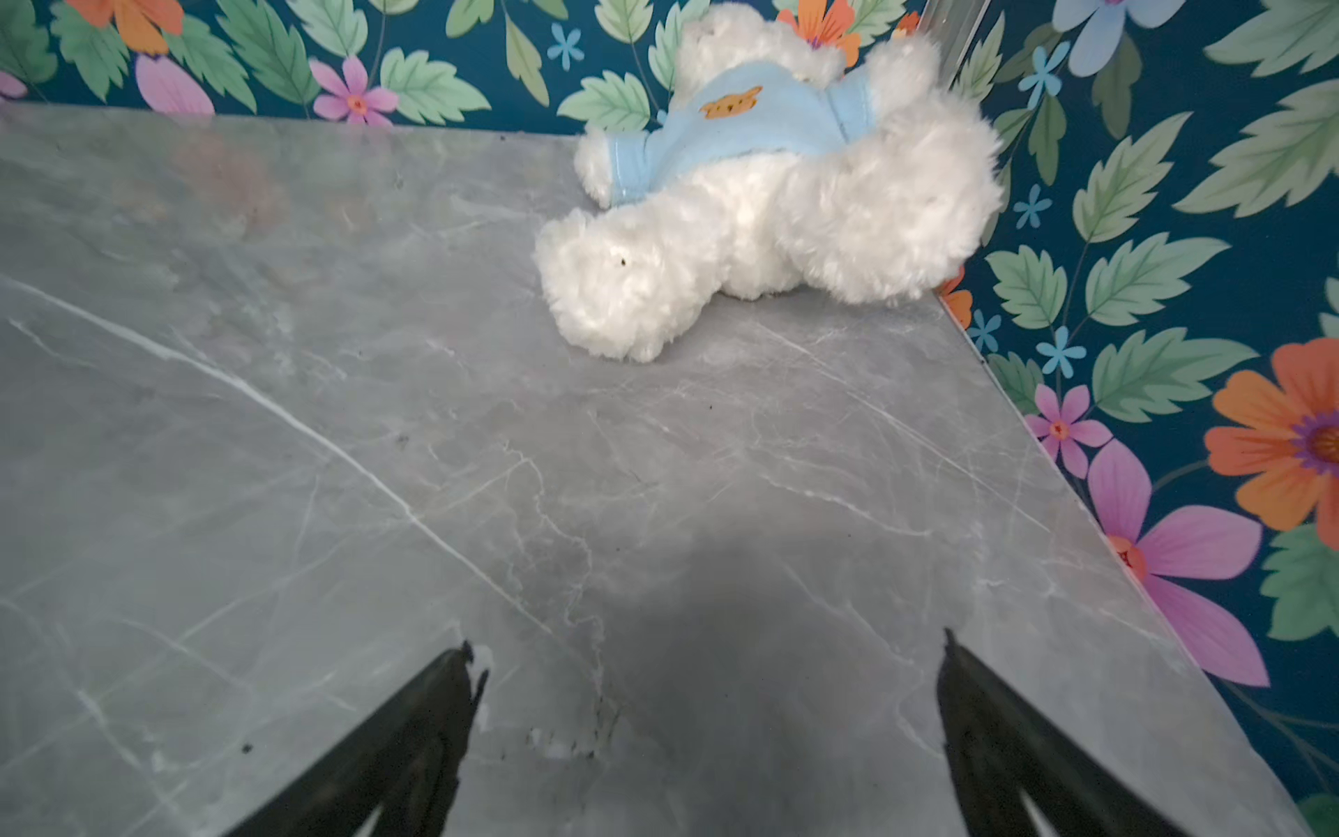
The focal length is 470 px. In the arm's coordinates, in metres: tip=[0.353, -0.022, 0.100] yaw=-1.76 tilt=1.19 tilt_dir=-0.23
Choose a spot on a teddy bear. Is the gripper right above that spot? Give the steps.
Teddy bear: at (806, 176)
Where the gripper would land: (661, 748)
Offset right in the image ≈ 0.047 m
Offset up in the image ≈ 0.186 m
Image right, in the arm's axes = (cos(yaw), sin(yaw)) = (cos(-1.76), sin(-1.76)) = (-0.188, -0.982)
Image up, in the arm's axes = (-sin(yaw), cos(yaw)) = (0.982, -0.188)
Move = offset right × image right + offset up × image up = 0.047 × (-0.188, -0.982) + 0.186 × (0.982, -0.188) = (0.174, -0.081) m
Target = tip + move = (0.353, -0.022) + (0.174, -0.081) = (0.527, -0.103) m
Length of the move = √(0.174² + (-0.081)²) = 0.192 m
Lined up (within 0.02 m)? 0.192 ≥ 0.02, so no
